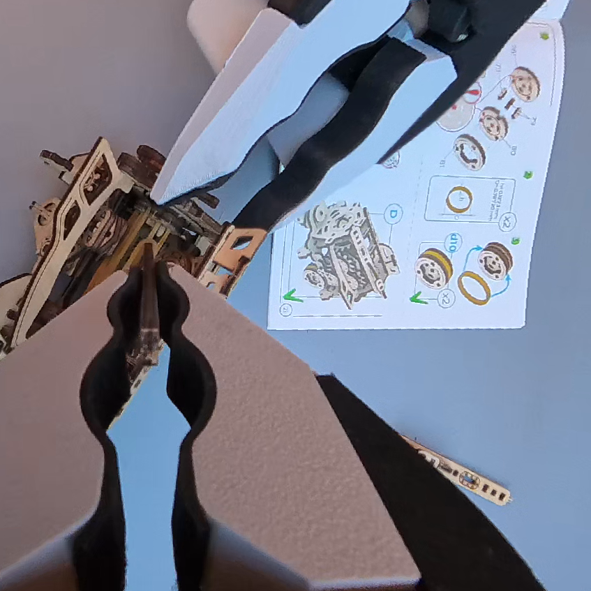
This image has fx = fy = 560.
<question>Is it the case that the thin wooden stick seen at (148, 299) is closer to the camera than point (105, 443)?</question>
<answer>No</answer>
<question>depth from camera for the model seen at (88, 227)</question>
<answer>18.1 cm</answer>
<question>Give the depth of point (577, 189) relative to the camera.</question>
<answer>33.9 cm</answer>
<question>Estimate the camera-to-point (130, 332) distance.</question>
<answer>12.3 cm</answer>
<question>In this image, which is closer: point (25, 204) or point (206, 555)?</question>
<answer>Point (206, 555)</answer>
